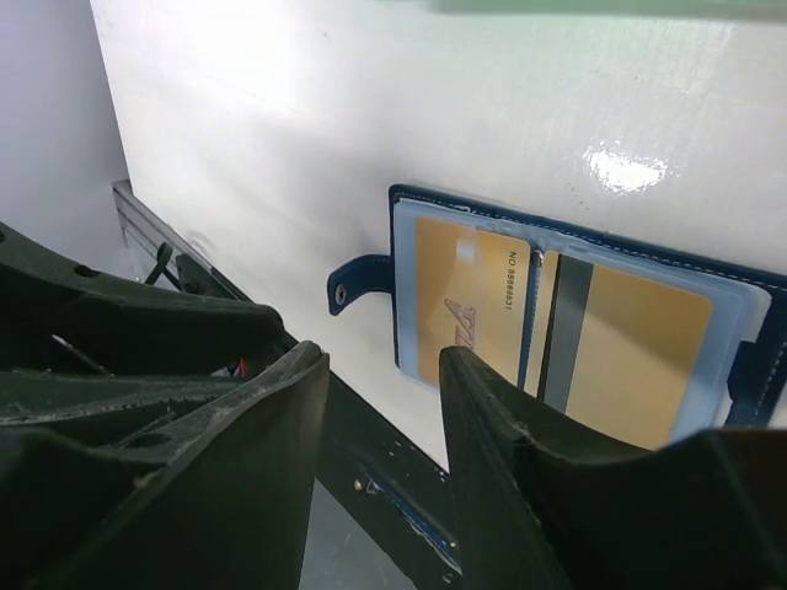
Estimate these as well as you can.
To line up with the gripper, the card holder seen at [637, 338] should be shifted sideways, as seen in the image, to the left.
To line up with the thin tan credit card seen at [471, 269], the gripper should sidestep right.
